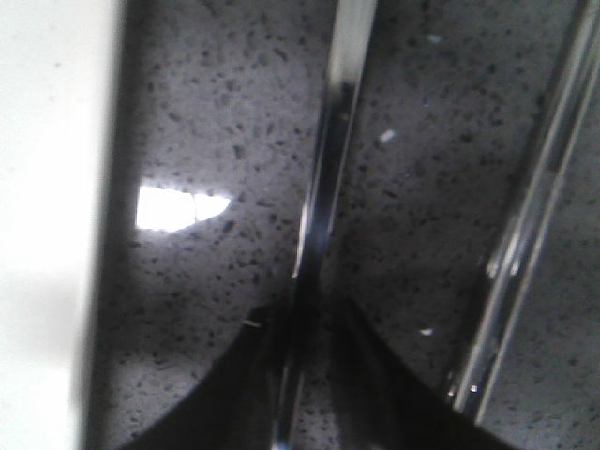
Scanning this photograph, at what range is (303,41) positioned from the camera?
0.106m

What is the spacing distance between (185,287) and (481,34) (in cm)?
9.5

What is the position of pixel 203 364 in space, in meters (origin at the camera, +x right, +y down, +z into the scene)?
(-0.025, 0.040, 0.124)

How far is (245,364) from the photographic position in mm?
85

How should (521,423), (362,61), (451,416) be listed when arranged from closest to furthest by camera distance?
(451,416) → (362,61) → (521,423)

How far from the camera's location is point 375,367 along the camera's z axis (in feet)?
0.269

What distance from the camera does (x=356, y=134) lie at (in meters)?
0.112

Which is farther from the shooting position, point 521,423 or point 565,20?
point 521,423

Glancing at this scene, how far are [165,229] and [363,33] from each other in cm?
6.7

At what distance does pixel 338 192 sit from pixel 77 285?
6.9 cm

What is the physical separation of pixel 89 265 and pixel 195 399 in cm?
5.6

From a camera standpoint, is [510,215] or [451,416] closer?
[451,416]

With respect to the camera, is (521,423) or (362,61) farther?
(521,423)

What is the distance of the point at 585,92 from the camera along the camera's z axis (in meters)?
0.112

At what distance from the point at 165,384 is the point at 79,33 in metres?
0.090

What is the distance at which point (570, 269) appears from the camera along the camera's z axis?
0.402ft

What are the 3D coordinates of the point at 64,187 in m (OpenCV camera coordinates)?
(-0.055, -0.006, 0.111)

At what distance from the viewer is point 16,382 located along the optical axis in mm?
122

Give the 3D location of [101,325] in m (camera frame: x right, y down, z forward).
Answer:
(-0.051, 0.029, 0.120)

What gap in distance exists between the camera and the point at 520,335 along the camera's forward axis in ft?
0.414

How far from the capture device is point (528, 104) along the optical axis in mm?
112

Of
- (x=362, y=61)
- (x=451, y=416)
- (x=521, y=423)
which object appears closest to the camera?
(x=451, y=416)
